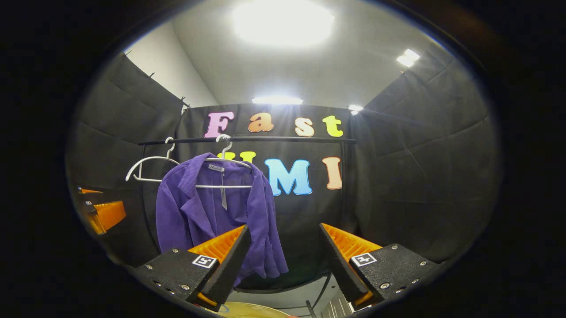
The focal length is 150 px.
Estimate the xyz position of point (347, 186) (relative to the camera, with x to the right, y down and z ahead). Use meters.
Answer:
(0.508, 0.220, 1.044)

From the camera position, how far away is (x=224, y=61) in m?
1.618

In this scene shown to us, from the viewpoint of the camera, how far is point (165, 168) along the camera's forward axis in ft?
2.874

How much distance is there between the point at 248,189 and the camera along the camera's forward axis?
0.490 metres

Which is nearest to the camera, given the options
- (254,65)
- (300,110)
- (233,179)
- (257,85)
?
(233,179)

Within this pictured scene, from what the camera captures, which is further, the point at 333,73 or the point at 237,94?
the point at 237,94

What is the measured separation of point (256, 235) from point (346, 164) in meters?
0.942

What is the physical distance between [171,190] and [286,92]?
9.855ft

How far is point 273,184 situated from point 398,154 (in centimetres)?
89.0

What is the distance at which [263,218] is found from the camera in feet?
1.480

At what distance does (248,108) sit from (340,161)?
40.22 inches

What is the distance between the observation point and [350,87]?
90.86 inches

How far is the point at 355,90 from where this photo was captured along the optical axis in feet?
7.763

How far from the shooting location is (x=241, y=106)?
4.192 ft

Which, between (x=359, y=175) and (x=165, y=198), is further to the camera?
(x=359, y=175)

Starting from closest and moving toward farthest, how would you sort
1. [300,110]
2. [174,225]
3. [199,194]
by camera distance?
1. [174,225]
2. [199,194]
3. [300,110]

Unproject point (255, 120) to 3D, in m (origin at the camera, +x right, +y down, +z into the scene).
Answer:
(-0.260, -0.431, 1.227)

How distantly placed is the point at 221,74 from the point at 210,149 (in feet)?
6.492

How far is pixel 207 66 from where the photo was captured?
1630 millimetres

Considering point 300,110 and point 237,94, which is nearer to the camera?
point 300,110

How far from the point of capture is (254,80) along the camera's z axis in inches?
87.91

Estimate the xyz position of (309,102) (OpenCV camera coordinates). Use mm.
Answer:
(595, -1600, 3018)

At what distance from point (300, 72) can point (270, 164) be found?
6.994 ft
